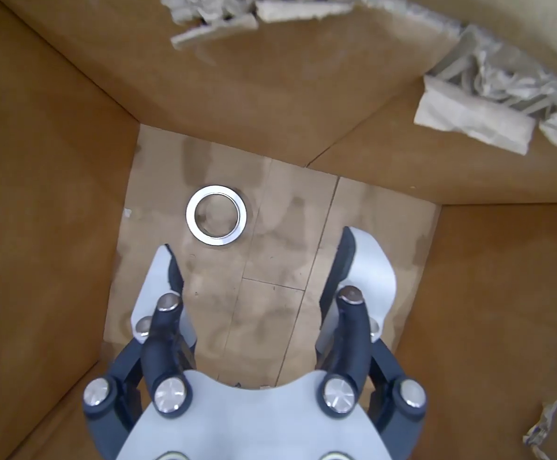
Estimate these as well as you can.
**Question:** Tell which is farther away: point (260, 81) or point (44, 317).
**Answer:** Point (44, 317).

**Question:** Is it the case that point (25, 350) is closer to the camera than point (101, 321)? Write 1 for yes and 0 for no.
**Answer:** 1

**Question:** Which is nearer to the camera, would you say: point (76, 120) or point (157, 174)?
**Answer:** Point (76, 120).

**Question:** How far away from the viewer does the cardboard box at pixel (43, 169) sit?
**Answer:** About 10.5 centimeters.

